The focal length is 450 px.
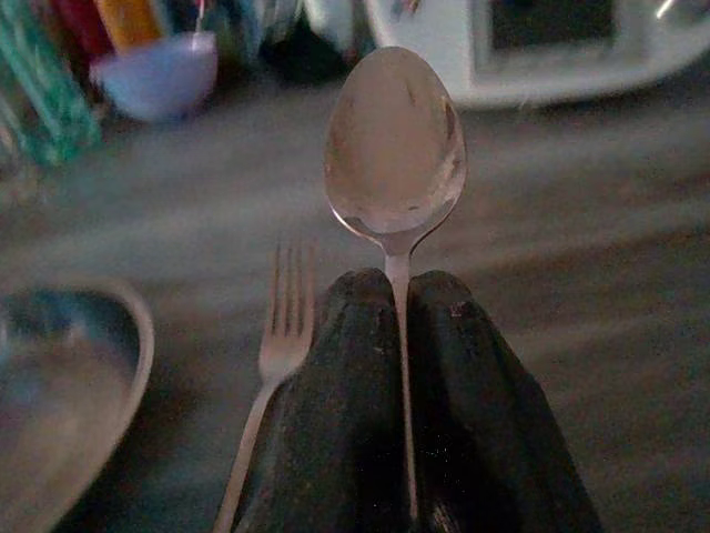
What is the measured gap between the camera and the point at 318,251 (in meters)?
0.238

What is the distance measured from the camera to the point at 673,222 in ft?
0.698

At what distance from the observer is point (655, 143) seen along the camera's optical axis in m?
0.275

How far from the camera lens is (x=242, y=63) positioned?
1.869ft

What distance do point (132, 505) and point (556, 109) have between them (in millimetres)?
356

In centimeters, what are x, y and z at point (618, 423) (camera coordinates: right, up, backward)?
(8.4, -5.1, -13.9)

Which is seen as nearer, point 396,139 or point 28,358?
point 396,139

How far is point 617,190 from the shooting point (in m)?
0.241

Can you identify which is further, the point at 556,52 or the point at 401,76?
the point at 556,52

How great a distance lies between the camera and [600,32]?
1.004 feet

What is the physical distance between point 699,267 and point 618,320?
0.051 m

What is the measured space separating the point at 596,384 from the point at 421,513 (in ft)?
0.368

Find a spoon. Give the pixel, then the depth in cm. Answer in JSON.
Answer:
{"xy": [393, 157], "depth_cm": 12.0}

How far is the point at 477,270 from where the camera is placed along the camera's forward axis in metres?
0.208

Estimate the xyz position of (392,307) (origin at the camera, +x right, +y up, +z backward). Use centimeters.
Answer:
(0.7, -0.8, -7.9)

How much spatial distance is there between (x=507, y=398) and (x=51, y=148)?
0.491 metres

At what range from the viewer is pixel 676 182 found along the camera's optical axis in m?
0.239

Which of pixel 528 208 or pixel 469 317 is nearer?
pixel 469 317
